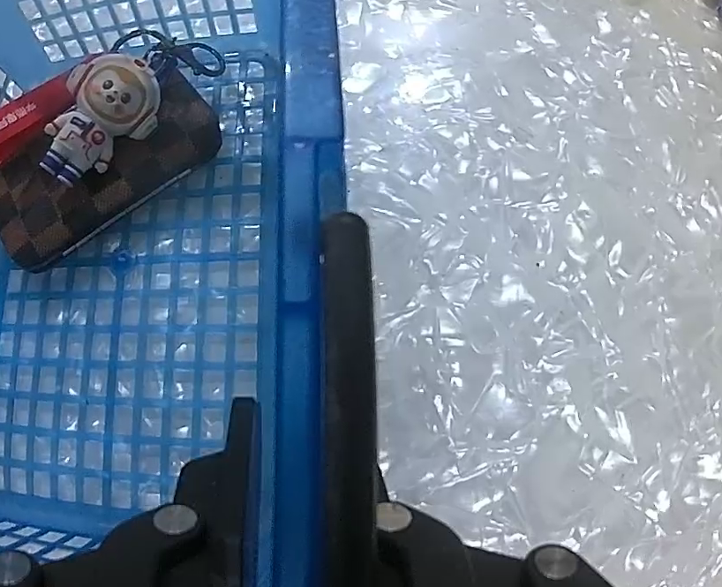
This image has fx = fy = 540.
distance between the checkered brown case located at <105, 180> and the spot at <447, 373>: 15.6cm.
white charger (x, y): White charger not visible.
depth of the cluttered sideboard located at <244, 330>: Not in the image.
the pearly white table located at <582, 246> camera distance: 22.7cm.
